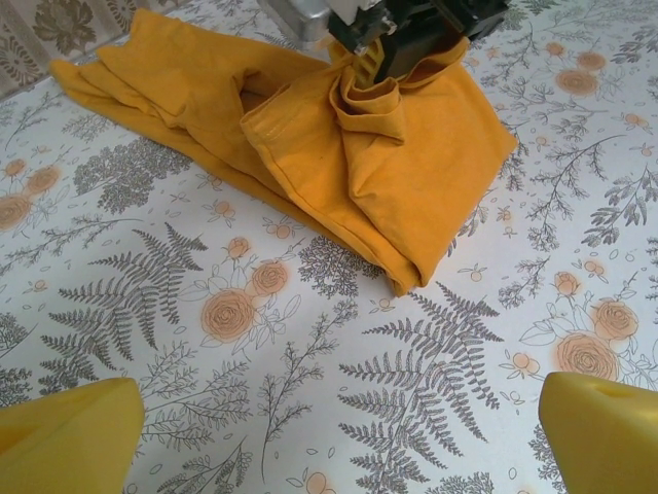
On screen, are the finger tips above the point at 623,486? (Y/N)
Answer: Y.
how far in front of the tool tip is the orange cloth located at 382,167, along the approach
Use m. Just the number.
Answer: 0.200
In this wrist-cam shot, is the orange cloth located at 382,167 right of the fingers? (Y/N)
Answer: Y.
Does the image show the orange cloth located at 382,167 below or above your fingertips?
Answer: Above.
